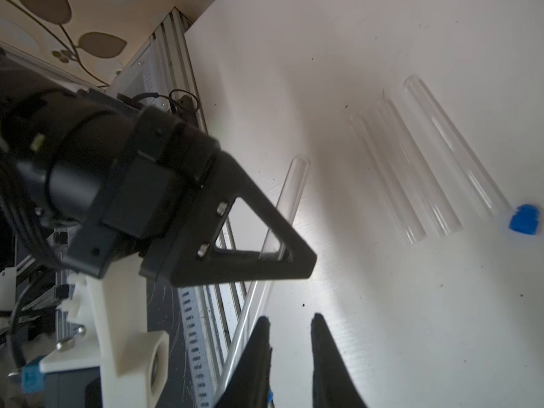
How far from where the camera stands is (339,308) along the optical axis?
9.77 inches

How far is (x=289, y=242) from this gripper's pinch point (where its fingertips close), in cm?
5.1

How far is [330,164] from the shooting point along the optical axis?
0.881 ft

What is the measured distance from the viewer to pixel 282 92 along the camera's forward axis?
0.315 m

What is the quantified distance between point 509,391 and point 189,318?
0.368 metres

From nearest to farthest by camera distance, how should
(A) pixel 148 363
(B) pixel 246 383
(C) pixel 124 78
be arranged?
(B) pixel 246 383 → (A) pixel 148 363 → (C) pixel 124 78

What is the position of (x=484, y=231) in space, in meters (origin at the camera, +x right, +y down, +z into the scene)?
(0.186, 0.023, 0.190)

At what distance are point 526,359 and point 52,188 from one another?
333 millimetres

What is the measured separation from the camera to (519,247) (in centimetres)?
17.7

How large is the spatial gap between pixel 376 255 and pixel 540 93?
0.189 meters

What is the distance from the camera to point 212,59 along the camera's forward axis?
15.69 inches

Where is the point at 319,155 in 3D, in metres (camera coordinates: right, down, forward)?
(0.059, -0.056, 0.277)

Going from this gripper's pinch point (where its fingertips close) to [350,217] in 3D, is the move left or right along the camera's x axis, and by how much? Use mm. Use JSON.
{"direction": "right", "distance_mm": 82}

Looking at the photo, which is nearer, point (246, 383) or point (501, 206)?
point (246, 383)

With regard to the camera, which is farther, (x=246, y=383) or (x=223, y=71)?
(x=223, y=71)

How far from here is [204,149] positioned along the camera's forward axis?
4.62 inches

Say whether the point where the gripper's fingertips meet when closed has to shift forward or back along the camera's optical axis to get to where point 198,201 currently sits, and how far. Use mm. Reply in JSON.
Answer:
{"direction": "forward", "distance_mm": 24}

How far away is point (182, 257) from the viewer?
118 mm

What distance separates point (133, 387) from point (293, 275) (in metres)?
0.095

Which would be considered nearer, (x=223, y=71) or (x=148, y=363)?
(x=148, y=363)

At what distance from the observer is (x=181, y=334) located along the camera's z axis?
369 millimetres

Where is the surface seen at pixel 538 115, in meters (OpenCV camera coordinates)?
(0.224, -0.070, 0.178)

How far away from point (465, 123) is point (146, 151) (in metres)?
0.262

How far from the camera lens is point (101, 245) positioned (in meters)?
0.097

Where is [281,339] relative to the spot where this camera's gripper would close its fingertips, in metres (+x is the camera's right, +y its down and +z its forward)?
(0.006, 0.105, 0.185)

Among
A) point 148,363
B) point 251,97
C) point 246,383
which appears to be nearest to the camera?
point 246,383

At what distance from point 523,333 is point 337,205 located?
0.589ft
